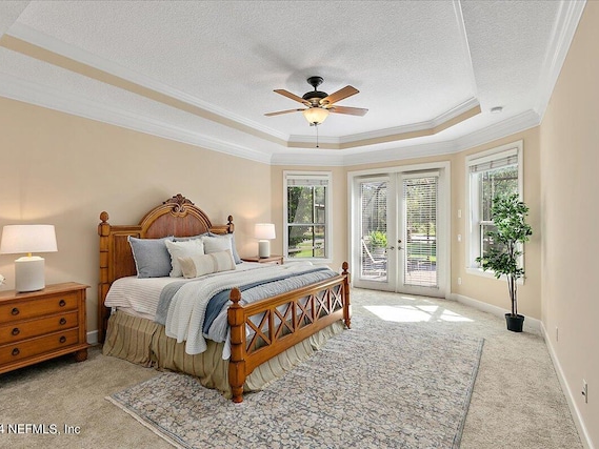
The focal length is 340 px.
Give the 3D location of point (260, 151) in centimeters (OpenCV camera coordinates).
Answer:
(-70, -130, 602)

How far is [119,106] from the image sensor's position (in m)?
3.80

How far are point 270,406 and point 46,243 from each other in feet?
7.70

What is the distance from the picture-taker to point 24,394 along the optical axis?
260cm

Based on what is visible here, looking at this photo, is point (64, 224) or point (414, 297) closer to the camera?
point (64, 224)

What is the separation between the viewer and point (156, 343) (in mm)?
3081

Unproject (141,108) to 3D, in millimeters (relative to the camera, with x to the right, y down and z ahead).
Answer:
(-1816, -1333, 3876)

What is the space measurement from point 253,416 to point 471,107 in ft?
13.8

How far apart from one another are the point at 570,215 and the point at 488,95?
66.9 inches

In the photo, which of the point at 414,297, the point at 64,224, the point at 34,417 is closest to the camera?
the point at 34,417

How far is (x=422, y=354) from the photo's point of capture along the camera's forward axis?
3.28m

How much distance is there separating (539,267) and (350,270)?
3.27 m

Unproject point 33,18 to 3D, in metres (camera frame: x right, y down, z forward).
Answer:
(-1.97, -1.52, 2.49)

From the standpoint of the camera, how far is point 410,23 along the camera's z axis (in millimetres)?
2559

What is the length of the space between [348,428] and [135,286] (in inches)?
95.0

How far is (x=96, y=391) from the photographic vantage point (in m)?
2.64

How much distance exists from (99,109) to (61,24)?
125cm

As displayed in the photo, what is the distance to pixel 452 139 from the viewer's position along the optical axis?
17.5 feet

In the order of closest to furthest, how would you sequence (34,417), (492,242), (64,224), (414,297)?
(34,417) → (64,224) → (492,242) → (414,297)

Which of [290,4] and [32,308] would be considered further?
[32,308]

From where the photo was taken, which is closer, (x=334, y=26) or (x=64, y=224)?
(x=334, y=26)

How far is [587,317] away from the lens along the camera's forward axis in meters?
1.92

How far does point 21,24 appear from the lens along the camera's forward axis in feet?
8.43
